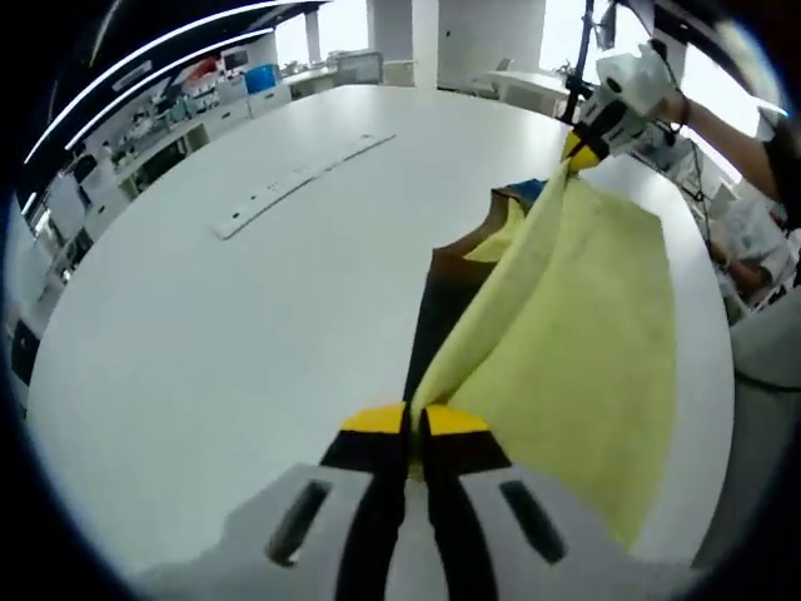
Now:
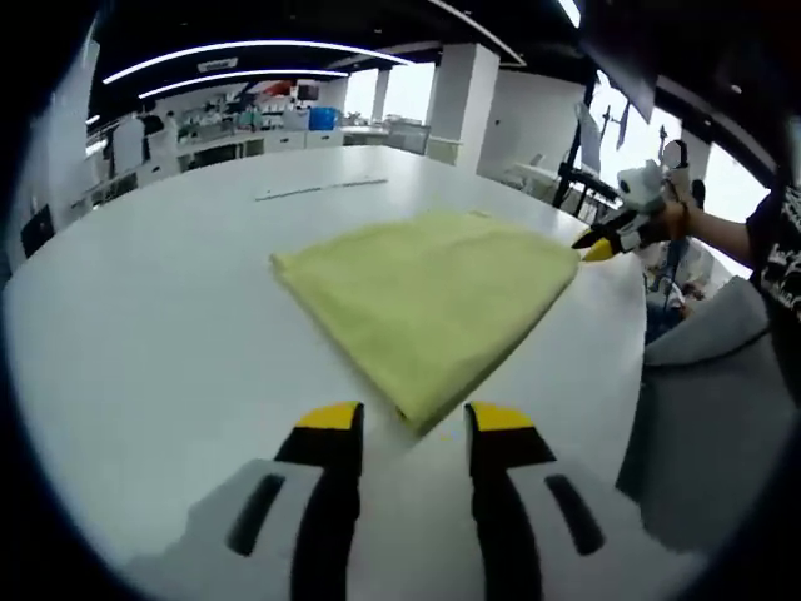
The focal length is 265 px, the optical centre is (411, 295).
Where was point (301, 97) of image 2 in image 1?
[229, 66]
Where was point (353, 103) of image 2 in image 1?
[286, 54]
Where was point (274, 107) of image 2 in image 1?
[205, 86]
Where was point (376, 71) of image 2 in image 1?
[302, 17]
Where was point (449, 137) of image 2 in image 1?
[402, 57]
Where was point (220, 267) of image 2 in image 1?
[258, 465]
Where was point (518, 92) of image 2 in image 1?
[465, 0]
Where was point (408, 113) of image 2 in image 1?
[349, 45]
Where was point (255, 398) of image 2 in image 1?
out of view
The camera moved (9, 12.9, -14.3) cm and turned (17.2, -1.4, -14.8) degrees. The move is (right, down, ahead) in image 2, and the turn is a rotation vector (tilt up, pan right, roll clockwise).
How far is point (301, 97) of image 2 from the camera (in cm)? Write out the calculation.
In image 1: (229, 66)
Lens distortion: too large to triangulate
Depth: about 378.4 cm
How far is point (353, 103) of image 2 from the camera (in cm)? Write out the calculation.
In image 1: (286, 54)
Lens distortion: too large to triangulate
Depth: about 560.6 cm
